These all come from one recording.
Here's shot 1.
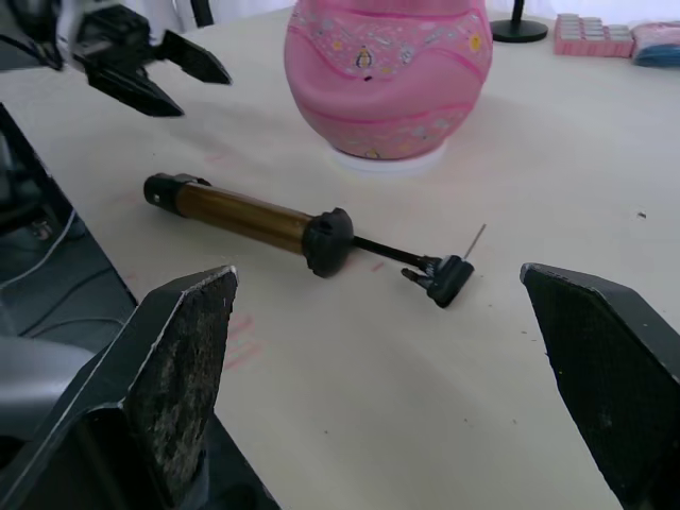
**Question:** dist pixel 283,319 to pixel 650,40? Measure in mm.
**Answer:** approx 558 millimeters

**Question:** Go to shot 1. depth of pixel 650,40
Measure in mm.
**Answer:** It's 491 millimeters away.

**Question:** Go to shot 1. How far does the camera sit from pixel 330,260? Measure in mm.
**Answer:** Approximately 259 millimeters.

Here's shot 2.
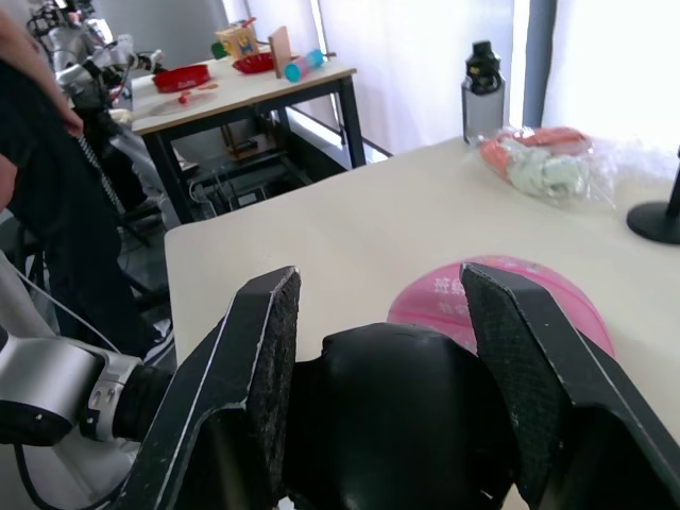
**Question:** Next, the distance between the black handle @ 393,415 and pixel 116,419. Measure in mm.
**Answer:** About 331 millimeters.

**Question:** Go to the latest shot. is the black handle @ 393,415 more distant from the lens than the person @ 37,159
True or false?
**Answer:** False

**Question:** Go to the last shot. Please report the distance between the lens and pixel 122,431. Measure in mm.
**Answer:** It's 326 millimeters away.

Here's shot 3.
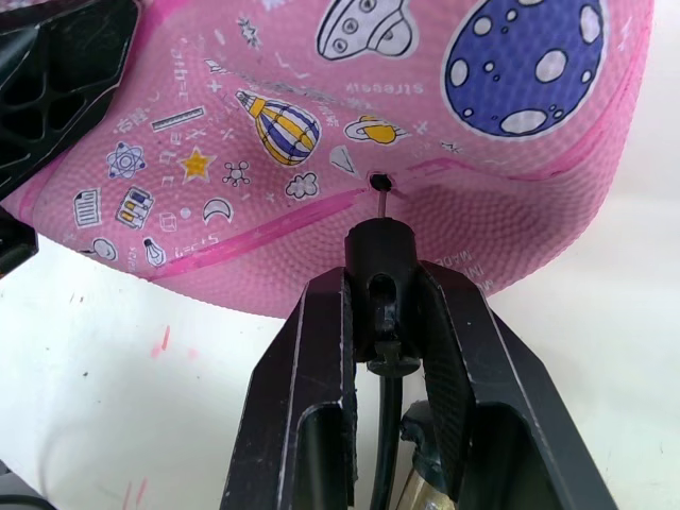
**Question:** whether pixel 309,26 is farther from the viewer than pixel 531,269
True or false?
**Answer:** False

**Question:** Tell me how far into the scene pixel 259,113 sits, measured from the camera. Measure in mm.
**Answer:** Around 111 millimeters.

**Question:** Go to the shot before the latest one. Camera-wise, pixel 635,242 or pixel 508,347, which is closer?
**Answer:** It's pixel 508,347.

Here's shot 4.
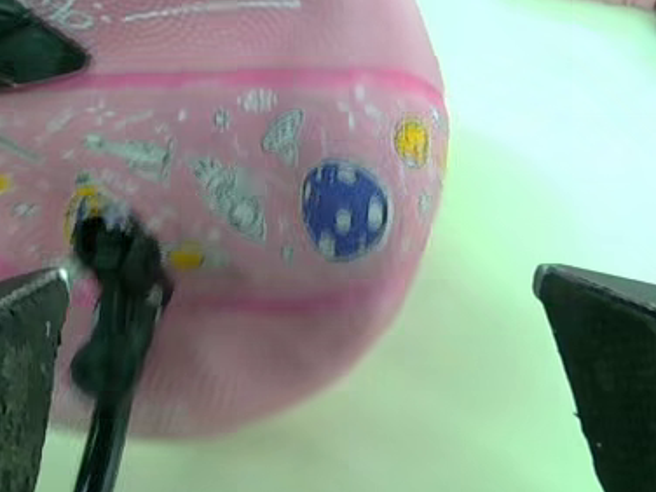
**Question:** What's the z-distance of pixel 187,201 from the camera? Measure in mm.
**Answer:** About 163 millimeters from the camera.

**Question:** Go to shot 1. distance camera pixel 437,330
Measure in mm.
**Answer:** It's about 232 millimeters away.

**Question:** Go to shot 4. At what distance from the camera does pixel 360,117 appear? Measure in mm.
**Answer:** Maybe 153 millimeters.

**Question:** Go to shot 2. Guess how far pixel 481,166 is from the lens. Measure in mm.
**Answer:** It's 780 millimeters away.

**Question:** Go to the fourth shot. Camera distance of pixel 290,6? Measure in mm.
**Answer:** Around 156 millimeters.

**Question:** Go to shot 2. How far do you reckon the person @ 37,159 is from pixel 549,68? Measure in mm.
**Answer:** That's roughly 1252 millimeters.

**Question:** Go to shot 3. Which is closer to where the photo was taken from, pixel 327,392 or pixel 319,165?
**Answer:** Pixel 327,392 is in front.

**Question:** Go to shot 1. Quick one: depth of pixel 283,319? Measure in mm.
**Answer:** Around 248 millimeters.

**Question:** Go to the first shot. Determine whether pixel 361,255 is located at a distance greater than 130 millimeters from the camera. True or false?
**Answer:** True

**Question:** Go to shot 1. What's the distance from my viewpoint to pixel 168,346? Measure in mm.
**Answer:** The camera is 65 millimeters from pixel 168,346.

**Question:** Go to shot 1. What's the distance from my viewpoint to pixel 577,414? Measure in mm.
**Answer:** Around 80 millimeters.

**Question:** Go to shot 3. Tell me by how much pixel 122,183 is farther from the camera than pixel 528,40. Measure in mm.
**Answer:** Close to 56 millimeters.

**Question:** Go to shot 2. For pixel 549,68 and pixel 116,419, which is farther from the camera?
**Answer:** Looks like pixel 549,68.

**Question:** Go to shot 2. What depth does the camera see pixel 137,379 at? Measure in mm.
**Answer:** 335 millimeters or so.

